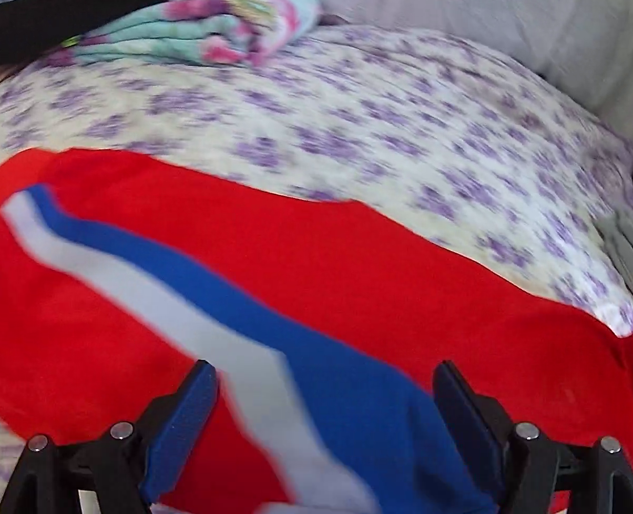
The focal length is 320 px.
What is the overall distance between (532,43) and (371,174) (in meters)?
0.724

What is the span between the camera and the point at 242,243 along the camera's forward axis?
0.164 meters

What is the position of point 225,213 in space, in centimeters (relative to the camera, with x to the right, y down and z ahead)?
(-5.0, -2.4, 17.2)

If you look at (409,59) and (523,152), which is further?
(409,59)

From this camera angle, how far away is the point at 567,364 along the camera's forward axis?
0.167 metres

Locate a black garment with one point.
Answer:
[13,14]

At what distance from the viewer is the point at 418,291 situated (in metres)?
0.180

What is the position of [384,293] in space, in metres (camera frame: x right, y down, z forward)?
(0.037, 0.020, 0.174)

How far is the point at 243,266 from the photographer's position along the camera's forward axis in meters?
0.156

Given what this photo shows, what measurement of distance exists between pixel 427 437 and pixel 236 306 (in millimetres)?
105

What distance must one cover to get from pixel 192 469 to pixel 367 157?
287 mm

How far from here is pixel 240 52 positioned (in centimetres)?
36.6

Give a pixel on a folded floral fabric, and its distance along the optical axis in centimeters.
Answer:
[203,24], 33.9 centimeters

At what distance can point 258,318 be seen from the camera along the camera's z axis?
0.143m

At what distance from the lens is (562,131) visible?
56.7cm

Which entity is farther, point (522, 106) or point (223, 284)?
point (522, 106)

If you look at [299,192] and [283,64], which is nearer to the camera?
[299,192]

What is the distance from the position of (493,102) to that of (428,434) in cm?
72.9

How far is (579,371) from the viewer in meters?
0.166
